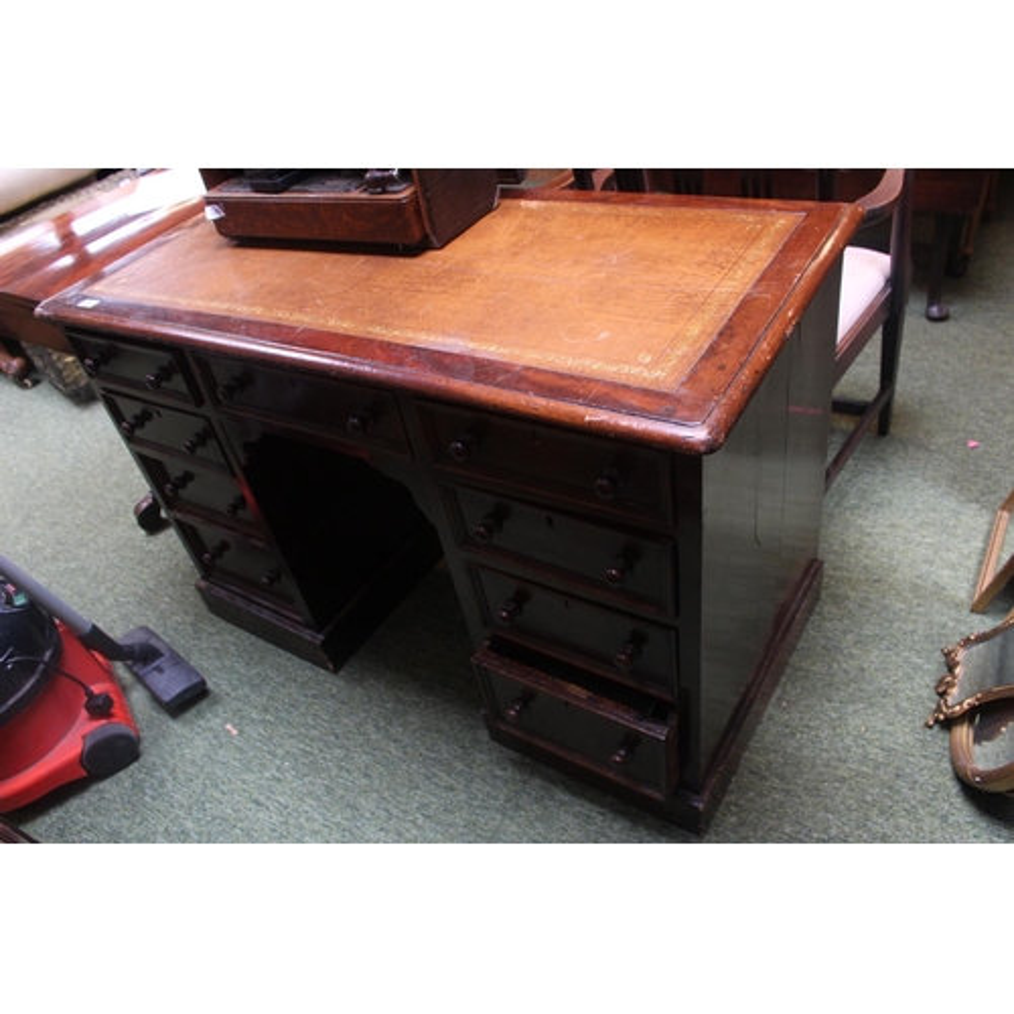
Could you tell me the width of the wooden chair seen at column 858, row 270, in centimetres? 61.3 cm
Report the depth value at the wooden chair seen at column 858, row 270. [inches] 84.9 in
